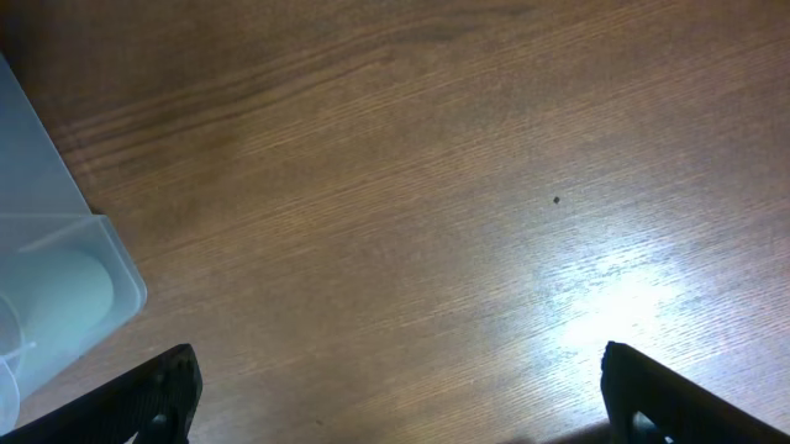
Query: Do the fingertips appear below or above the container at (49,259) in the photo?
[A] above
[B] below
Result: [B]
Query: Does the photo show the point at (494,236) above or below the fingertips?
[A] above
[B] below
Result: [A]
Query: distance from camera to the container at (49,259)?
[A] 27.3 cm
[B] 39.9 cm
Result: [A]
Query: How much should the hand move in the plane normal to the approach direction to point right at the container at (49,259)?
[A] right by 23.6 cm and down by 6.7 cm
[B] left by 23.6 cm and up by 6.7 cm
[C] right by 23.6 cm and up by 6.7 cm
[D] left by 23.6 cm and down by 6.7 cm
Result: [D]
